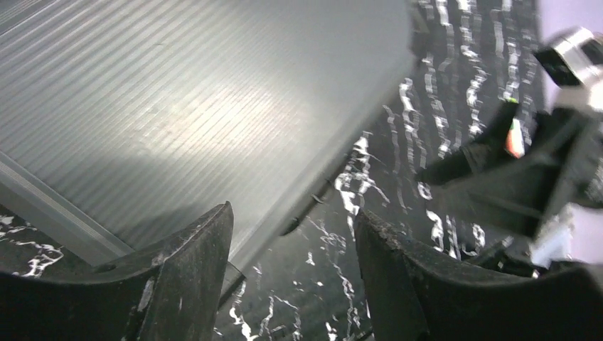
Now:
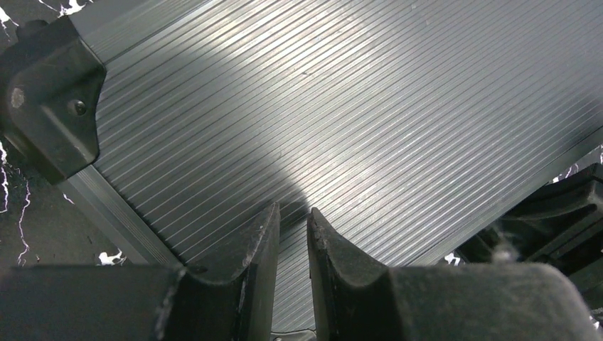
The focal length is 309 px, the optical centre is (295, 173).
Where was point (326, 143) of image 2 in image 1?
[188, 93]
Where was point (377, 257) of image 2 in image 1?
[258, 180]
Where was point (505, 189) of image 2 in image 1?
[340, 114]
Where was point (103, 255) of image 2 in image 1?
hidden
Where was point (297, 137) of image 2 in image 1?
[163, 90]
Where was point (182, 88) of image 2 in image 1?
[54, 61]
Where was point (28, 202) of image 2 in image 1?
out of view
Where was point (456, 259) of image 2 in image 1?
[351, 205]
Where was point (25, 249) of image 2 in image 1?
out of view
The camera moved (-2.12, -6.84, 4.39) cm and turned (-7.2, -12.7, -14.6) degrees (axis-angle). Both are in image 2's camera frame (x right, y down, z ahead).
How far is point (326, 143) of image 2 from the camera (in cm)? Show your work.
In image 1: (188, 93)
Lens distortion: small
With the camera's turn undone = (188, 93) rotated by (7.2, 12.7, 14.6) degrees = (285, 38)
Shift in y = 38 - 143 = -105 px
Pixels from centre = 38 - 173 = -135 px
Depth = (focal length · move down - pixels from centre · move ahead) / shift = (309 · (-6.84) - (-135) · 4.39) / (-105) = (-2113.56 - (-592.65)) / (-105) = -1520.91 / (-105) = 14.5 cm
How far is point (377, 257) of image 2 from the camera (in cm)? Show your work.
In image 1: (258, 180)
Lens distortion: small
With the camera's turn undone = (258, 180) rotated by (7.2, 12.7, 14.6) degrees = (331, 140)
Shift in y = 140 - 257 = -117 px
Pixels from centre = 140 - 173 = -33 px
Depth = (focal length · move down - pixels from centre · move ahead) / shift = (309 · (-6.84) - (-33) · 4.39) / (-117) = (-2113.56 - (-144.87)) / (-117) = -1968.69 / (-117) = 16.8 cm
